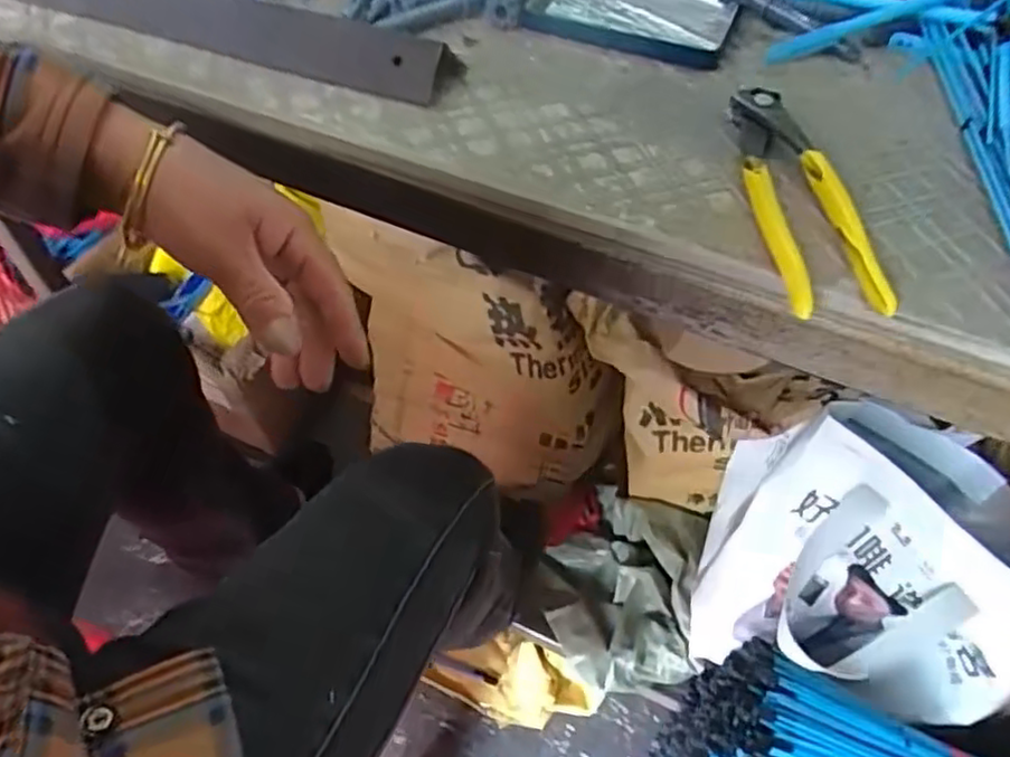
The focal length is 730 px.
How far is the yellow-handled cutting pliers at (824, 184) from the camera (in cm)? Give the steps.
Edge pixels: (776, 92), (874, 311)
Physical size parallel to the image plane ≈ 11.9 cm
Size in pixels = √((874 - 776)² + (311 - 92)²) = 240 px
Distance from the camera = focal length · physical size / size in pixels = 730 · 11.9 / 240 = 36.2 cm
